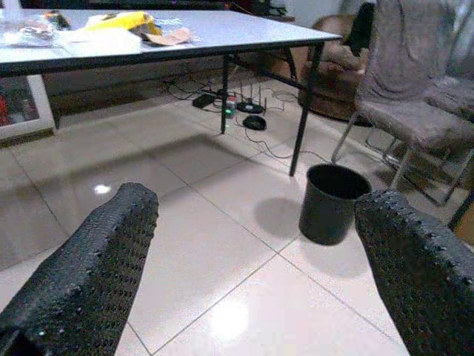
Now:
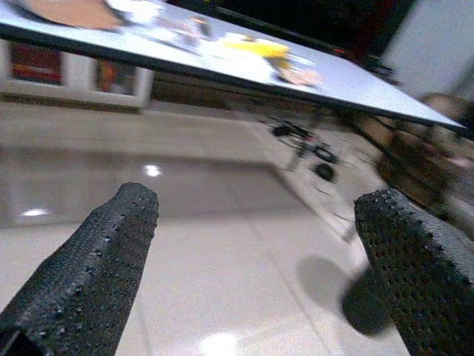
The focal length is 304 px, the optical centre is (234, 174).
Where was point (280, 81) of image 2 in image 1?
[154, 47]
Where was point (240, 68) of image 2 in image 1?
[105, 46]
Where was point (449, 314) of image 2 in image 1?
on the gripper
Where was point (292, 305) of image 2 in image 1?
[259, 247]
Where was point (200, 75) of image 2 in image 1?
[67, 66]
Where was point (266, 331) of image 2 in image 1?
[242, 278]
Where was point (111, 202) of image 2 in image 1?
on the gripper
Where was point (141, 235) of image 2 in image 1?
on the gripper
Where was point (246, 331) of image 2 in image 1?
[225, 285]
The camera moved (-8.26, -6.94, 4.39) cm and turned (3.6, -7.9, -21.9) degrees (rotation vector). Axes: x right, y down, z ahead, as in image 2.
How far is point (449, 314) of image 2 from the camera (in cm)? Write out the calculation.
In image 1: it moves with the camera, so can't triangulate
Depth ≈ 6.2 cm
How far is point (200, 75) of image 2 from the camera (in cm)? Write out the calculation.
In image 1: (67, 66)
Lens distortion: small
With the camera's turn undone = (67, 66) rotated by (-3.6, 7.9, 21.9) degrees = (164, 49)
Disparity in x = 164 - 200 = -36 px
Pixels from centre = 164 - 234 = -70 px
Depth = (focal length × move right - pixels from centre × move ahead) / disparity = (304 × (-8.26) - (-70) × 4.39) / (-36) = (-2511.04 - (-307.3)) / (-36) = -2203.74 / (-36) = 61.2 cm
